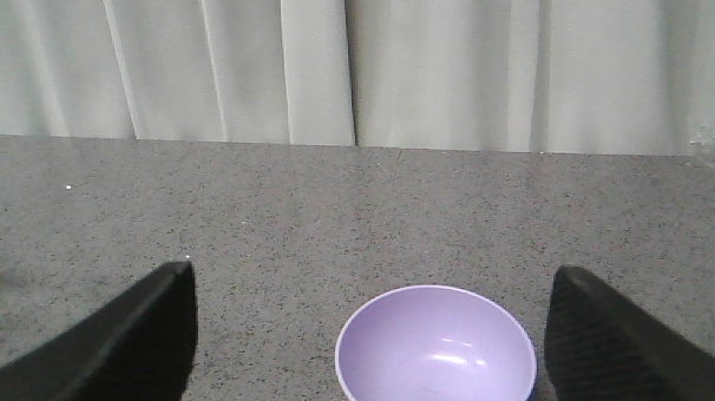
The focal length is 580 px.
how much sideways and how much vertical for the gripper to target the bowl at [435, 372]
4.6 cm right, 23.1 cm down
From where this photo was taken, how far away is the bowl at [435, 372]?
Roughly 43.4 cm
